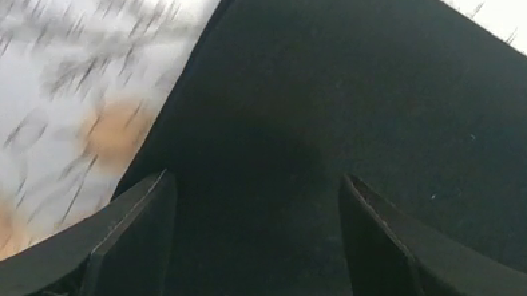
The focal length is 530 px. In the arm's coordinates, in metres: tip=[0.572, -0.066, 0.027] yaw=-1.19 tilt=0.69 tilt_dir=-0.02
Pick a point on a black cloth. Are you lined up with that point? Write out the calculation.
Black cloth: at (328, 68)
Where the gripper would land if it went straight down: (242, 172)
Gap right in the picture ≈ 0.026 m
Gap up in the picture ≈ 0.030 m
Picture right, in the arm's axes = (cos(yaw), sin(yaw)) = (cos(-1.19), sin(-1.19)) = (0.372, -0.928)
Picture up, in the arm's axes = (-sin(yaw), cos(yaw)) = (0.928, 0.372)
Move = gap right × picture right + gap up × picture up = 0.026 × (0.372, -0.928) + 0.030 × (0.928, 0.372) = (0.038, -0.013) m
Target = tip + move = (0.572, -0.066) + (0.038, -0.013) = (0.610, -0.079) m
Distance to move = √(0.038² + (-0.013)²) = 0.040 m
Lined up (within 0.02 m)? 0.040 ≥ 0.02, so no
